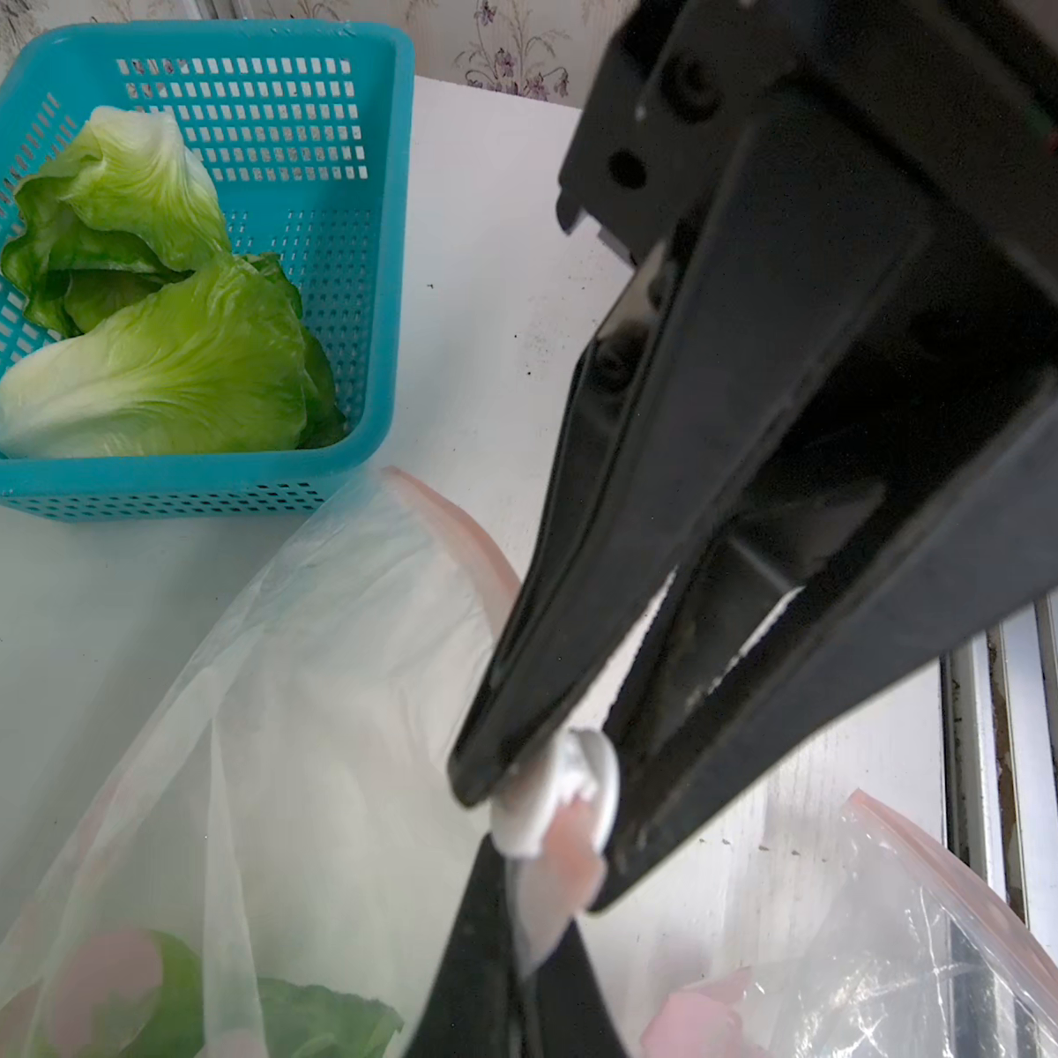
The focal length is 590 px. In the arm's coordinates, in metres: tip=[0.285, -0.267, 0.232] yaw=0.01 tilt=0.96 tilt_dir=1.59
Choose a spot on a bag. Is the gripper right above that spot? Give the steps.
Bag: at (925, 972)
Going straight down, the gripper lands at: (526, 859)
Error right in the picture ≈ 0.182 m
Error up in the picture ≈ -0.044 m
Picture right, in the arm's axes = (cos(yaw), sin(yaw)) = (cos(0.01), sin(0.01)) = (1.000, 0.010)
Picture up, in the arm's axes = (-sin(yaw), cos(yaw)) = (-0.010, 1.000)
Move = error right * picture right + error up * picture up = 0.182 * (1.000, 0.010) + (-0.044) * (-0.010, 1.000) = (0.182, -0.042) m
Target = tip + move = (0.285, -0.267) + (0.182, -0.042) = (0.467, -0.309) m
Length of the move = sqrt(0.182^2 + (-0.042)^2) = 0.187 m
Lined up (within 0.02 m)? 0.187 >= 0.02, so no
